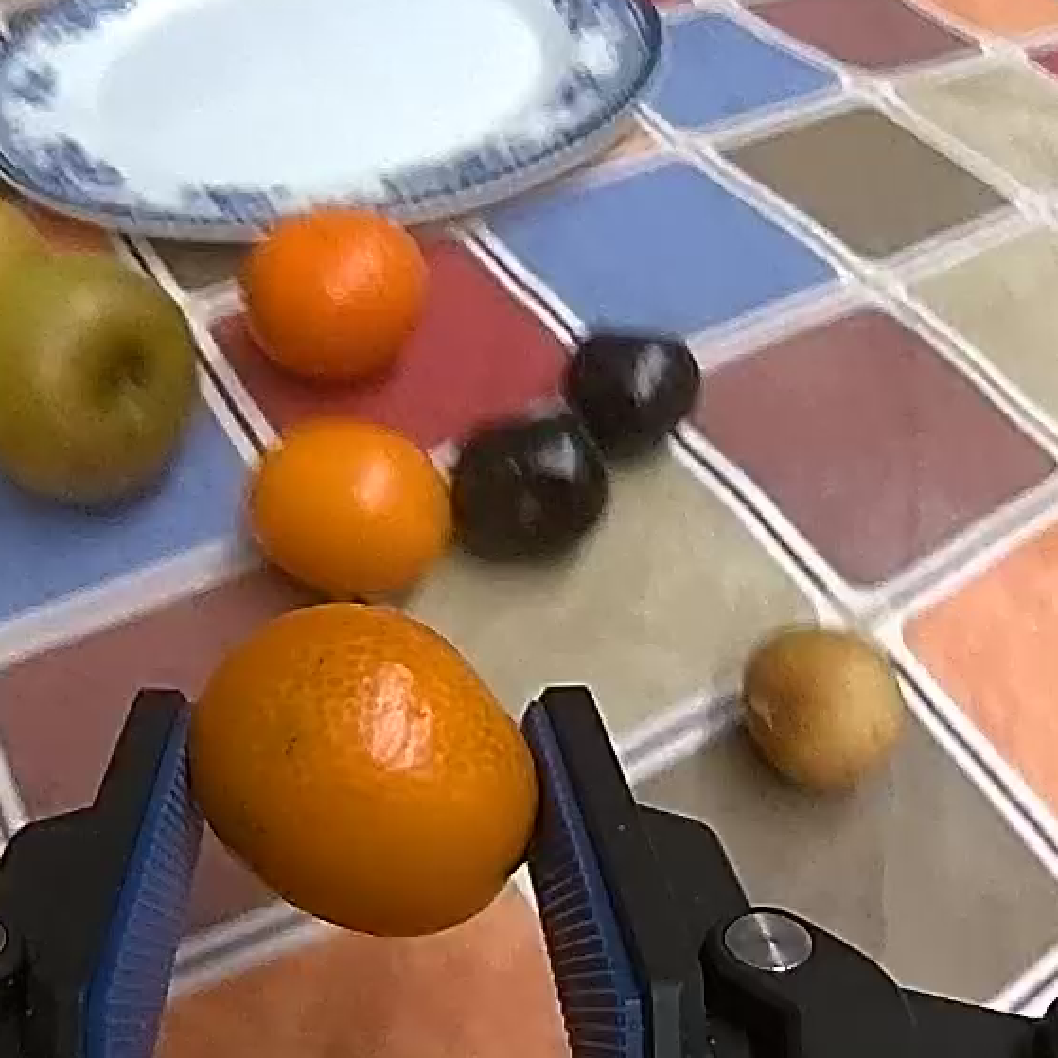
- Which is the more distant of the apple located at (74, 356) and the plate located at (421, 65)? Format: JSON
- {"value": "plate"}
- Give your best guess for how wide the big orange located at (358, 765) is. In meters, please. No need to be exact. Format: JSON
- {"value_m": 0.03}
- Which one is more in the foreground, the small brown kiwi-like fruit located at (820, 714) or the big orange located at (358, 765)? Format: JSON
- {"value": "big orange"}
